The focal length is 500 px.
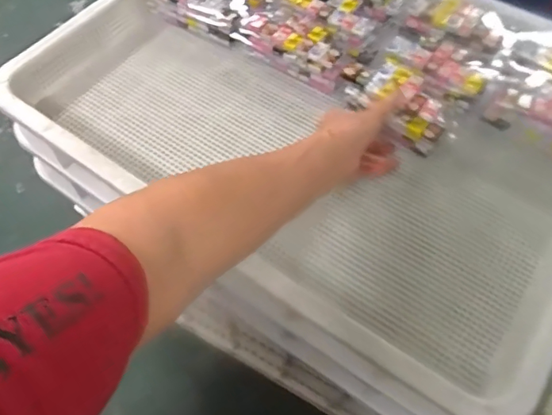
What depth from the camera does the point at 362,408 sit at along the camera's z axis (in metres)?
0.93

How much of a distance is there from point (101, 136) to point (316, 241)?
303 mm

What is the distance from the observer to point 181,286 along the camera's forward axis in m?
0.29

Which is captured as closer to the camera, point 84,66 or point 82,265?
point 82,265

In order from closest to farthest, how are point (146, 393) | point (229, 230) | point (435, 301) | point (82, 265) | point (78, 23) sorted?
point (82, 265) → point (229, 230) → point (435, 301) → point (78, 23) → point (146, 393)

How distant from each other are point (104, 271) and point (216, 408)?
0.93m

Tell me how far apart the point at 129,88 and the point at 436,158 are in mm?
389

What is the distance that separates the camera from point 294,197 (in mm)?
382

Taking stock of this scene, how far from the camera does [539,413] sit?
41.7cm

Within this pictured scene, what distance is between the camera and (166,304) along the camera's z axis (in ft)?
0.96

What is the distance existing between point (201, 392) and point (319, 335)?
69.3cm

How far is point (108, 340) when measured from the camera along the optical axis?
0.23 m

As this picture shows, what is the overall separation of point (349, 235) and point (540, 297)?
18.6 cm

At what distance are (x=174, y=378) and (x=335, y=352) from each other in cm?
68.7

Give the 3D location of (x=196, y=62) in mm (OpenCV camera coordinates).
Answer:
(-104, -189, 660)

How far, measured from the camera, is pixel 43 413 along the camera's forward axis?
0.19 metres

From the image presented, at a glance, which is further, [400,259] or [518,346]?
[400,259]

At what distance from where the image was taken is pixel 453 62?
59.7 cm

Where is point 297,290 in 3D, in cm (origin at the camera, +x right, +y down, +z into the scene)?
(2.0, 7.7, 46.4)

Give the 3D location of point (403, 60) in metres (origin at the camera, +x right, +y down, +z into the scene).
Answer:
(0.149, -0.171, 0.596)

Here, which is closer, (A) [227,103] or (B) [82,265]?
(B) [82,265]

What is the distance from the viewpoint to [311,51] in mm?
596

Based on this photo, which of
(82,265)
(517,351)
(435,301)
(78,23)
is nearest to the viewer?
(82,265)
